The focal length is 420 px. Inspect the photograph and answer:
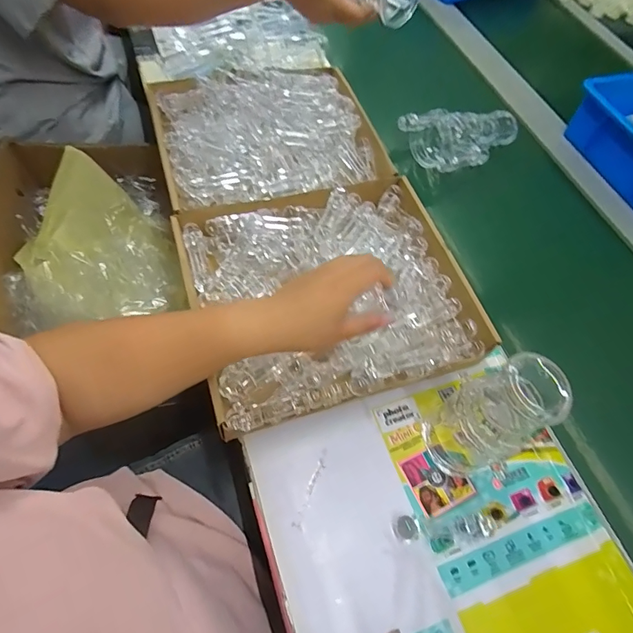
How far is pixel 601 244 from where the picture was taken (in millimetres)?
844

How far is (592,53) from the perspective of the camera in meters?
1.23

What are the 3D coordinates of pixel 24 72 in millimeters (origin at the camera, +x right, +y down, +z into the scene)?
(-506, -422, 735)

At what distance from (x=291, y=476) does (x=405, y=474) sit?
120 mm

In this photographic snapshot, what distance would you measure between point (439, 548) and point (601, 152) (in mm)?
673

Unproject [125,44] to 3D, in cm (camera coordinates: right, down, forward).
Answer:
(-47.8, -67.9, 105.9)

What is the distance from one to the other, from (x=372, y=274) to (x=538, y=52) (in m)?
1.36

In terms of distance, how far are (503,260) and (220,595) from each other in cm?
85.6

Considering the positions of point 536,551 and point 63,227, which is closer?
point 536,551

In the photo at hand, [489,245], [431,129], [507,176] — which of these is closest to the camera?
[431,129]

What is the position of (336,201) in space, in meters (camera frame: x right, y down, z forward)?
(0.026, -0.151, 0.553)

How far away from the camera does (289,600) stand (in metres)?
0.38

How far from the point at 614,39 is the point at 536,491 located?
3.905 feet

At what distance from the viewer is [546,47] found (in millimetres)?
1279

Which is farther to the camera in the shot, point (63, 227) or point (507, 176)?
point (507, 176)

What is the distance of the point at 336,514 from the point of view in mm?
416

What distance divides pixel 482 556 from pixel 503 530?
0.04 m

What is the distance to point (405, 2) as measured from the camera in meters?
0.52

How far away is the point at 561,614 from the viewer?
0.40 metres

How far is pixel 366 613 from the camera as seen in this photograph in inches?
14.93

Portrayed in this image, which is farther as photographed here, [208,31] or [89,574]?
[208,31]

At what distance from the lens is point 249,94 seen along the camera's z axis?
0.62 metres

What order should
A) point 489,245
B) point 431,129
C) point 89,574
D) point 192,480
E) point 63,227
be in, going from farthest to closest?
point 489,245
point 63,227
point 431,129
point 192,480
point 89,574
